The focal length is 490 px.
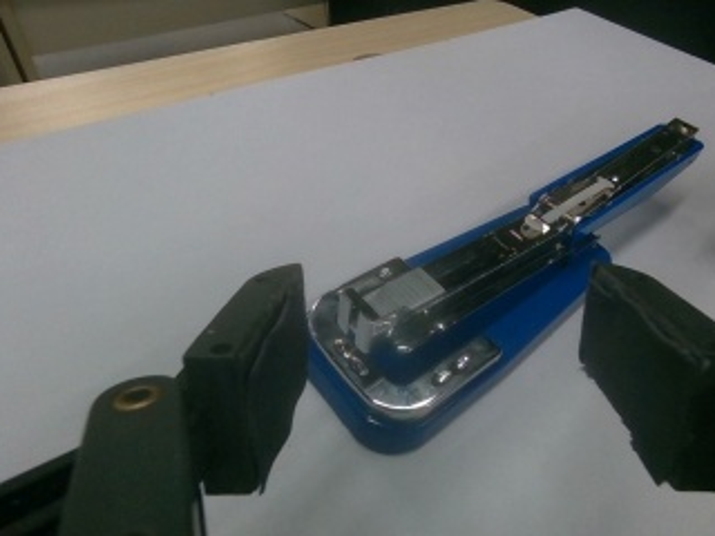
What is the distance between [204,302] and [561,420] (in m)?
0.130

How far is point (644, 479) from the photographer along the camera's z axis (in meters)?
0.143

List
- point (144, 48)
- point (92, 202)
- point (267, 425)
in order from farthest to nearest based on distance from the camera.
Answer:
1. point (144, 48)
2. point (92, 202)
3. point (267, 425)

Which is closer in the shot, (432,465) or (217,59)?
(432,465)

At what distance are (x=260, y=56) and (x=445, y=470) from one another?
33.6 cm

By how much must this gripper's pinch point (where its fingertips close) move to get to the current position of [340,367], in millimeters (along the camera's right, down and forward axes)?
(-24, 22, 34)

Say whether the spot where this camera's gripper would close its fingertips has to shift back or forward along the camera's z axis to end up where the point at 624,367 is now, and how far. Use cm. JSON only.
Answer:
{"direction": "back", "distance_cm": 3.0}

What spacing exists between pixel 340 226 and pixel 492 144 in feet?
0.384

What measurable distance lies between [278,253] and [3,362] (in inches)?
3.71

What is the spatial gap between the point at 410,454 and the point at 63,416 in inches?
4.00

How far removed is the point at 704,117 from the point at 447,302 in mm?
304

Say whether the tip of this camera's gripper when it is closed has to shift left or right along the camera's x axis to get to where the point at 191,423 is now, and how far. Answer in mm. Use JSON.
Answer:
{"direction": "left", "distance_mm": 42}

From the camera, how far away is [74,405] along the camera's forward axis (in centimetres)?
15.0

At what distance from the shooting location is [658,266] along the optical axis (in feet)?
0.693

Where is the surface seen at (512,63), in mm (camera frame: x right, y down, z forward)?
(117, -154, 356)

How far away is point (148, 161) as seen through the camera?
0.771 ft

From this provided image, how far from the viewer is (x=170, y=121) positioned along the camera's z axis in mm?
259

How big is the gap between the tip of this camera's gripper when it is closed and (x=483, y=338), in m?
0.052

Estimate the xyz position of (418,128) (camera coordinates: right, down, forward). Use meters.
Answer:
(0.036, -0.081, 0.278)

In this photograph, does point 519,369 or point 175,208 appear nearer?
point 519,369

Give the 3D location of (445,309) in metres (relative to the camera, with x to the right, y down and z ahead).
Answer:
(0.028, 0.013, 0.150)

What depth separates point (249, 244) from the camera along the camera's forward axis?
7.96 inches

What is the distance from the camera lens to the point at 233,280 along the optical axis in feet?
0.618

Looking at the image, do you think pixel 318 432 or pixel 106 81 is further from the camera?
pixel 106 81

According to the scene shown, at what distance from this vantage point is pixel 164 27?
1332 mm

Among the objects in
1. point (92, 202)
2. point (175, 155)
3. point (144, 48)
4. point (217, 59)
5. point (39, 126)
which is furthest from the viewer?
point (144, 48)

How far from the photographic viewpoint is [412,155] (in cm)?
25.8
